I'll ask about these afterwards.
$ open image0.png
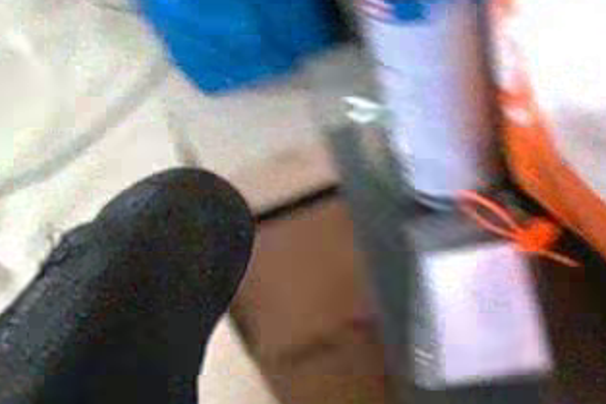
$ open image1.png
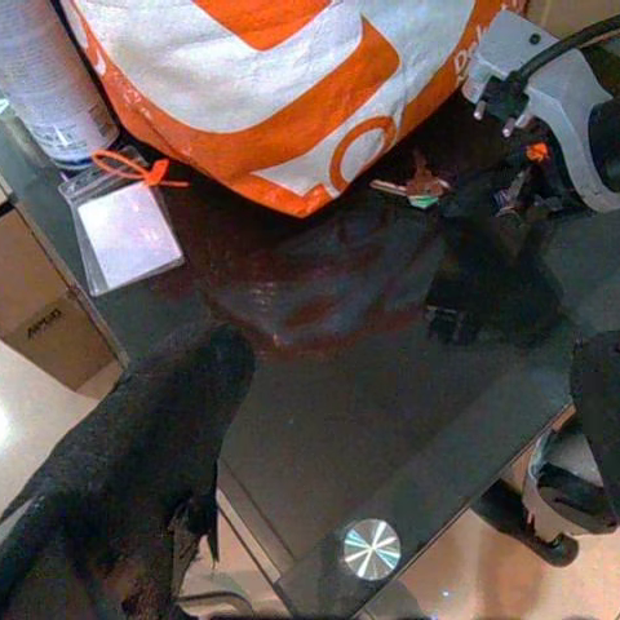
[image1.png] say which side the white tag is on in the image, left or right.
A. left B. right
A. left
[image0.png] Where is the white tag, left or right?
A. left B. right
B. right
